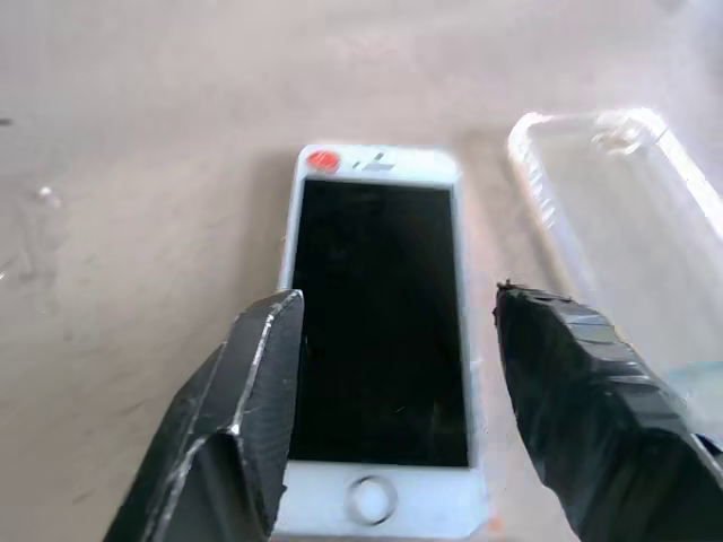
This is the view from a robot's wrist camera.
range to the point at column 629, row 303:
14.8 cm
sensor-to-white smartphone at pixel column 377, row 329 distance:
13.0 cm
the point at column 578, row 156 depth (from camera):
17.7 cm
measured depth of the point at column 426, row 267:
14.5 cm
camera range to the point at column 97, row 32:
19.0 cm
deeper object, the point at column 289, row 54 vs the point at column 286, row 229:
The point at column 289, row 54
camera depth of the point at column 450, row 44:
20.6 cm
